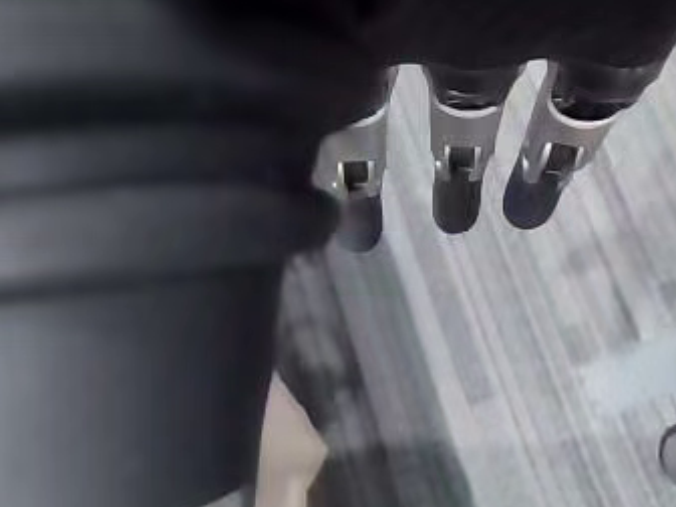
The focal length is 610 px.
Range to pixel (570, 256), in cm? Pixel (570, 256) sits about 58.8 cm away.
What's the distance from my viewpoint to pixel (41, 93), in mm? Its depth is about 42 mm.
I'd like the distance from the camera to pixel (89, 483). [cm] It's about 4.4 cm away.
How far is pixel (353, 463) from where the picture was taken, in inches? Depth: 24.3 in.
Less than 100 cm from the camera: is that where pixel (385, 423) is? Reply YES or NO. YES
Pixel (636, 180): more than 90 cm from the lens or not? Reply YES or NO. NO
